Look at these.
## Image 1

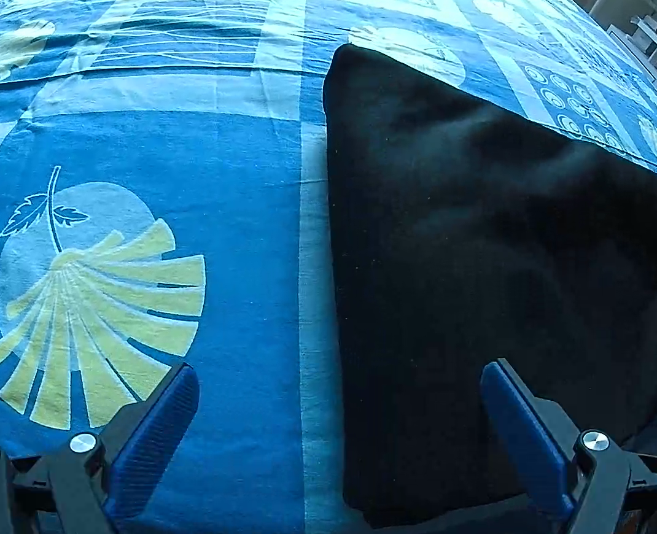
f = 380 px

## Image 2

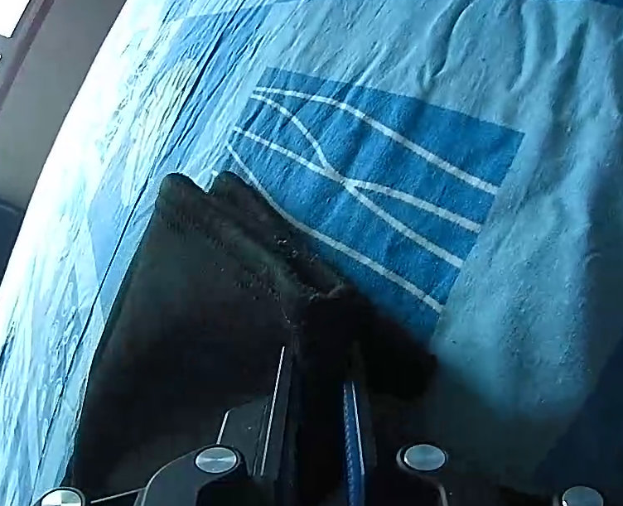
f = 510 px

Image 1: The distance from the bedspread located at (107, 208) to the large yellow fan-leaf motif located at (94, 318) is 66 millimeters.
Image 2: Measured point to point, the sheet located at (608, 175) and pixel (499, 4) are 69 millimeters apart.
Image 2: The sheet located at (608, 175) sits 88 millimeters from the camera.
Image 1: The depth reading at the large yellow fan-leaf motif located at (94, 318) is 154 millimeters.
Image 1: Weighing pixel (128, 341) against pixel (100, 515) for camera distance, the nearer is pixel (100, 515).
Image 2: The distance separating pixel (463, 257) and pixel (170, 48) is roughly 441 millimeters.
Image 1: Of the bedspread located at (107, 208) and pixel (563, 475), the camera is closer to pixel (563, 475).
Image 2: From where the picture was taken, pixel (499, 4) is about 127 millimeters away.
